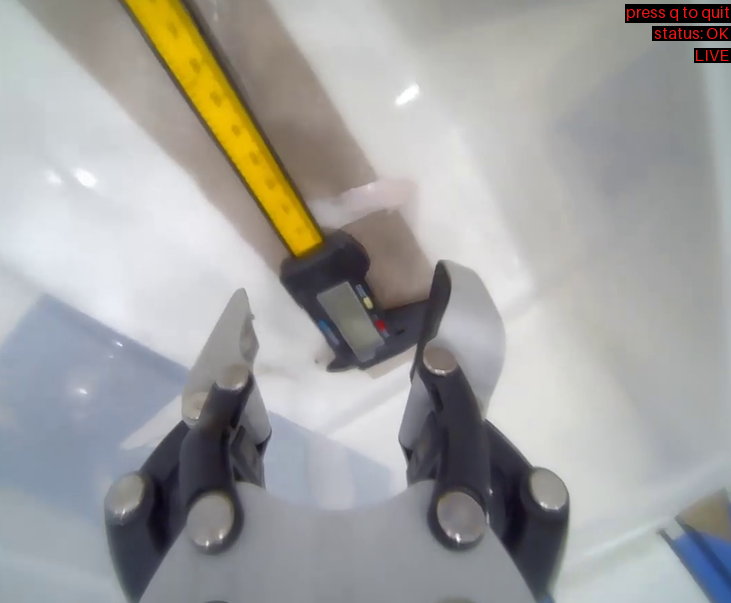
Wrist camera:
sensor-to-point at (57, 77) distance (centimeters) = 9
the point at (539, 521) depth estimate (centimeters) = 6
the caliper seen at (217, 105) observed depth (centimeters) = 10
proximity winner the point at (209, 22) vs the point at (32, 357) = point at (209, 22)
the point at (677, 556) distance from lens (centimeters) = 274
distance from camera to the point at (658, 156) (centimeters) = 14
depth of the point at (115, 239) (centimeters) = 13
